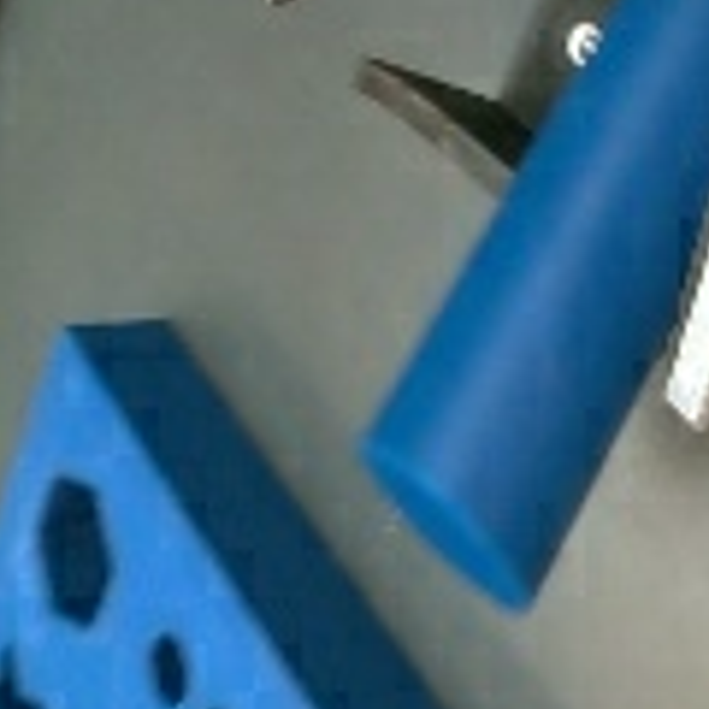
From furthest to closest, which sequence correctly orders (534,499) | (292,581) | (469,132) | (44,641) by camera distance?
(44,641)
(292,581)
(469,132)
(534,499)

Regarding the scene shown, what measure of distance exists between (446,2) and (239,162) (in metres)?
0.098

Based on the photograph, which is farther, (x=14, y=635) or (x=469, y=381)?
(x=14, y=635)

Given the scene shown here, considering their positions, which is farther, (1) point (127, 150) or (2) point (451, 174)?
(1) point (127, 150)

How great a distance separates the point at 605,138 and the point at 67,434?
0.760ft

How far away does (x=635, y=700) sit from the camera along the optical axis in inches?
10.62

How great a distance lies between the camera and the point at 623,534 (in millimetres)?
270

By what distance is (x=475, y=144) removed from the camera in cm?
22.6

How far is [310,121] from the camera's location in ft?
1.097

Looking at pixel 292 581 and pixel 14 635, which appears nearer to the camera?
pixel 292 581

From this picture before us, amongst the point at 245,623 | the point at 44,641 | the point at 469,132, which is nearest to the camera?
the point at 469,132

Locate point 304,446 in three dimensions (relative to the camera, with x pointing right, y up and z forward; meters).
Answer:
(-0.018, -0.025, 0.342)

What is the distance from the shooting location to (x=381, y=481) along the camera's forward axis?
7.14 inches

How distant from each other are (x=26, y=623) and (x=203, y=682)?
9.4 centimetres

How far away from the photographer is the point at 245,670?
0.294 meters

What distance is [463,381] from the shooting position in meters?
0.165

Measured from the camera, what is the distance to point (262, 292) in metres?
0.351

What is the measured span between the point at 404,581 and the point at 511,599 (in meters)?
0.145

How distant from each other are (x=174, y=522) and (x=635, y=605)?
5.85 inches

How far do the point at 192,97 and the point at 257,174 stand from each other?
0.042 metres

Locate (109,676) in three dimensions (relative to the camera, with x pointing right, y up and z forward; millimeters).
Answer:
(-85, -85, 334)

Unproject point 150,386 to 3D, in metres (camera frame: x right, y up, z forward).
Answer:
(-0.074, -0.009, 0.346)

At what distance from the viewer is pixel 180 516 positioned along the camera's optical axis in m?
0.310
